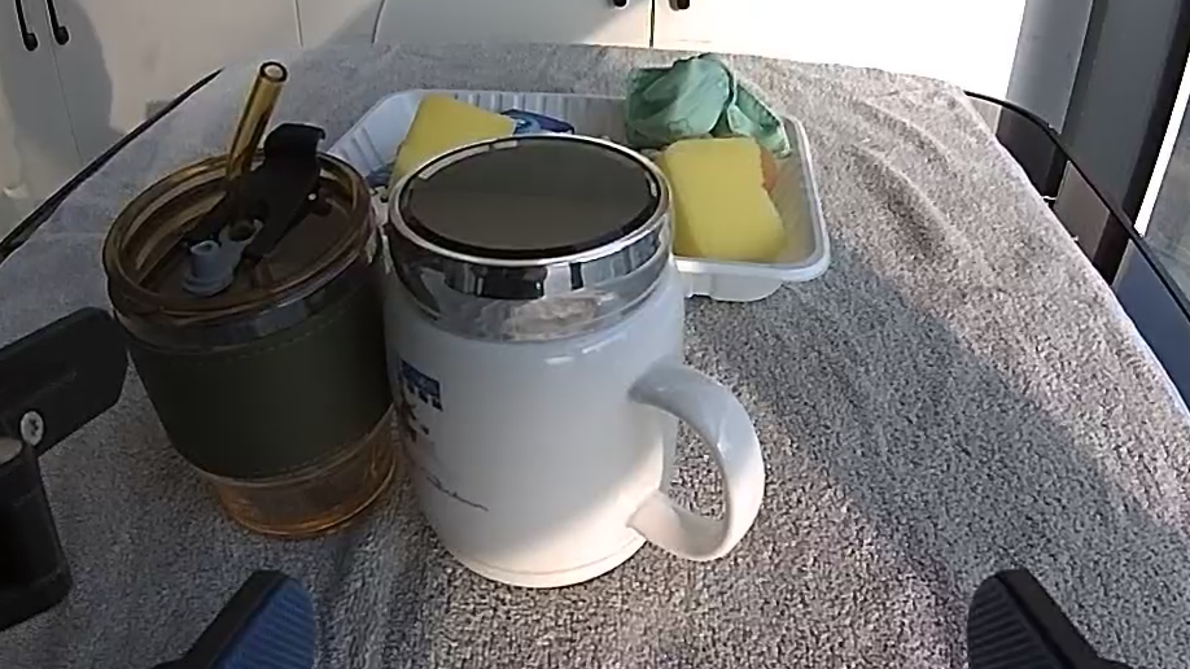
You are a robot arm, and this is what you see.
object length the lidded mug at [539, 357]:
14 cm.
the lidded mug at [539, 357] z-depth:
19 cm.
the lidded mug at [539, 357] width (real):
8 cm.
